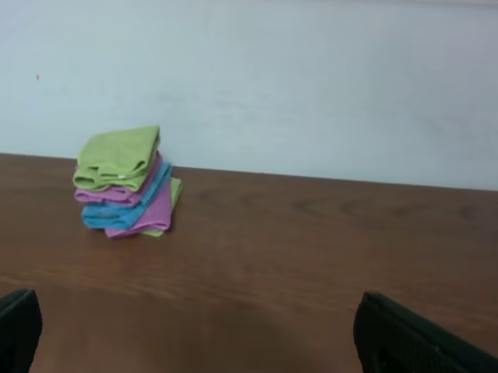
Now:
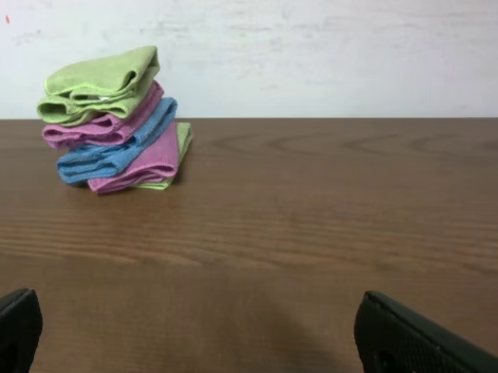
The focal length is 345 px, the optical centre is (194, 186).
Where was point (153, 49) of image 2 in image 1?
[157, 129]
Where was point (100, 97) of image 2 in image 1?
[119, 175]
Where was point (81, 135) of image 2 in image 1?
[103, 199]
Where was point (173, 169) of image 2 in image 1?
[167, 224]
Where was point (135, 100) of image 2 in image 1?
[143, 177]
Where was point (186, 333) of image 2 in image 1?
[171, 347]
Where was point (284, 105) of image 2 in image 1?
[256, 161]
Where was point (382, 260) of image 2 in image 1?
[299, 303]
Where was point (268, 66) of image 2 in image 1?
[244, 132]
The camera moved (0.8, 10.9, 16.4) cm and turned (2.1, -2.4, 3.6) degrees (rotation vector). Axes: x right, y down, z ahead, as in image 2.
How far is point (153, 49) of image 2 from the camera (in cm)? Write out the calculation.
In image 1: (157, 129)
Lens distortion: small
With the camera's turn undone = (157, 129) rotated by (-2.1, 2.4, -3.6) degrees = (169, 144)
Parallax in y = 144 - 49 = 95 px
Pixels from centre = 144 - 186 = -42 px
Depth = (focal length * move down - pixels from centre * move ahead) / parallax = (345 * 10.9 - (-42) * 16.4) / 95 = (3760.5 - (-688.8)) / 95 = 4449.3 / 95 = 46.8 cm
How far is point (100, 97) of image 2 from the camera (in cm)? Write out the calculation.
In image 1: (119, 175)
Lens distortion: small
With the camera's turn undone = (119, 175) rotated by (-2.1, 2.4, -3.6) degrees = (134, 192)
Parallax in y = 192 - 97 = 95 px
Pixels from centre = 192 - 186 = 6 px
Depth = (focal length * move down - pixels from centre * move ahead) / parallax = (345 * 10.9 - 6 * 16.4) / 95 = (3760.5 - 98.4) / 95 = 3662.1 / 95 = 38.5 cm
